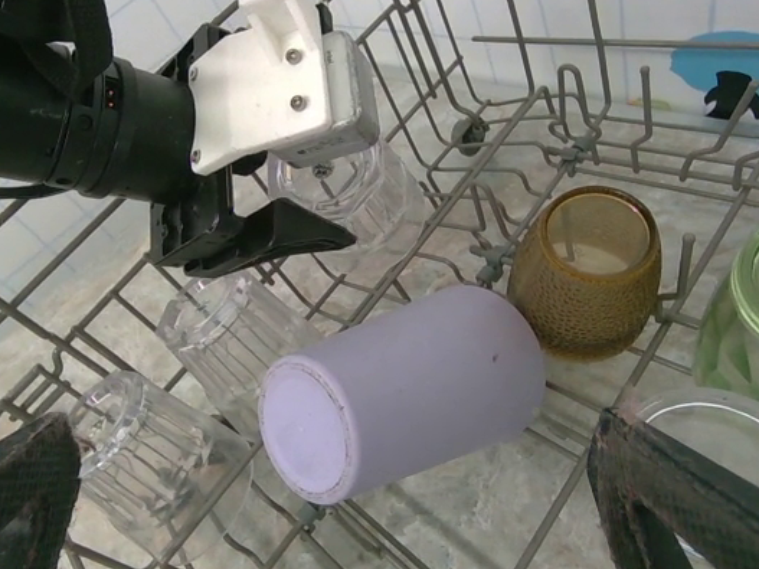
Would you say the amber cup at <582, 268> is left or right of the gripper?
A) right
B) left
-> A)
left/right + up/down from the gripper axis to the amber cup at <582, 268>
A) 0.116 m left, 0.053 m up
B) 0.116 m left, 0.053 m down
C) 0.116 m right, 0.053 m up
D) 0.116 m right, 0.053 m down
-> D)
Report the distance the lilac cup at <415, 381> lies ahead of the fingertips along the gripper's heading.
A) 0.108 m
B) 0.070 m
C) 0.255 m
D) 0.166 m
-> A)
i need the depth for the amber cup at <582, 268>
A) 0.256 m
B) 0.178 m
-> A)
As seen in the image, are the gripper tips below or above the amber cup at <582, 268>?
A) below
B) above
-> A)
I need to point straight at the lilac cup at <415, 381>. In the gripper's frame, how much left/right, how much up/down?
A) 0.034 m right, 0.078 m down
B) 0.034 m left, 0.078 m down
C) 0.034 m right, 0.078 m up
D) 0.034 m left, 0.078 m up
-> A)
